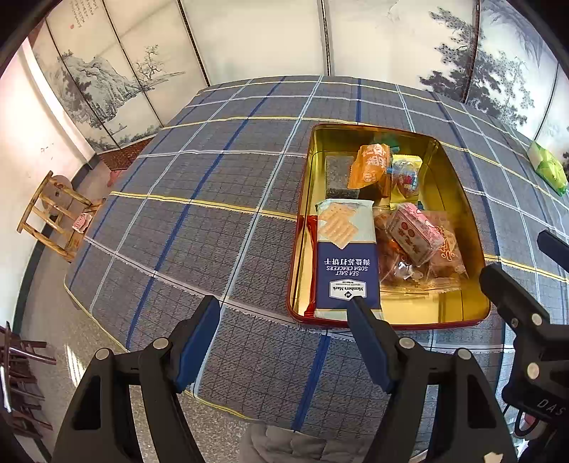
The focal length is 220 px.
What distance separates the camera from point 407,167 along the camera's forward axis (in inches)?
7.27

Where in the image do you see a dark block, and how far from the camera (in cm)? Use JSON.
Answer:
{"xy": [338, 175], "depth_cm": 22.9}

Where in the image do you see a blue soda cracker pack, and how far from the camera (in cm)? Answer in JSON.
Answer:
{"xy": [347, 260], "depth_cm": 17.7}

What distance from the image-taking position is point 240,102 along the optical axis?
432 mm

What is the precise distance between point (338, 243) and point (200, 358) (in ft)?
0.47

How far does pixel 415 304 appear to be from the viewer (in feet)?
0.57

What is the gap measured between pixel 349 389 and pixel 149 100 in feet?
4.67

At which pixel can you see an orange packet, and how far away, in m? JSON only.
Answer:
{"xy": [370, 166], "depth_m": 0.206}

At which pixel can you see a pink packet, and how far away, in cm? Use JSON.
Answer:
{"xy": [414, 232], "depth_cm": 15.6}

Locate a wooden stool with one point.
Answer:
(53, 217)

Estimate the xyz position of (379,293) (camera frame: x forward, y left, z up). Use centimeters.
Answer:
(16.1, -7.7, -4.1)

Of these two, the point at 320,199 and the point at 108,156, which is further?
the point at 108,156

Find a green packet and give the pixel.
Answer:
(548,167)

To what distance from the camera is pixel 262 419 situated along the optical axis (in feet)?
0.47

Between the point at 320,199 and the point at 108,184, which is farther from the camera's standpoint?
the point at 108,184

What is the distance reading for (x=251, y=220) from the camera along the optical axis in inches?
9.84

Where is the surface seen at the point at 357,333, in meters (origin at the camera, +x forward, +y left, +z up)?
(0.094, -0.035, -0.043)

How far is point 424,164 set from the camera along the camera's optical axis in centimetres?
25.5

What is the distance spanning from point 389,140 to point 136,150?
64.38 inches

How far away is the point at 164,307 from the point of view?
210 mm

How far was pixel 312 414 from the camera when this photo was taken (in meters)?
0.14

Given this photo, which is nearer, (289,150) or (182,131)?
(289,150)

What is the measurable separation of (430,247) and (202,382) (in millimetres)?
235
